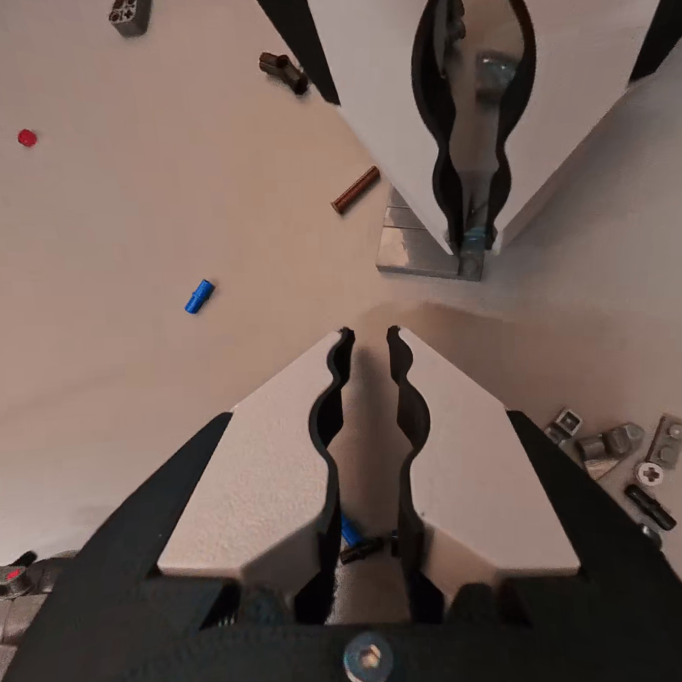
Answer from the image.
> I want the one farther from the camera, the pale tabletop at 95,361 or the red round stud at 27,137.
Between the pale tabletop at 95,361 and the red round stud at 27,137, the more distant from the lens is the red round stud.
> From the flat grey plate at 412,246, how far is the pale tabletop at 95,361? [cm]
Straight-line distance, the flat grey plate at 412,246 to the pale tabletop at 95,361: 15.1 centimetres.
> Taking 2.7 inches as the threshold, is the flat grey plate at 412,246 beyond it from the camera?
Yes
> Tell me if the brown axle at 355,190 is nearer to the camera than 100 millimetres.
No
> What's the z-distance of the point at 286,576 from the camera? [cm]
The distance between the lens and the point at 286,576 is 6.6 centimetres.
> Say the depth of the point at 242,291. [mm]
In camera coordinates, the point at 242,291 has a depth of 183 millimetres.
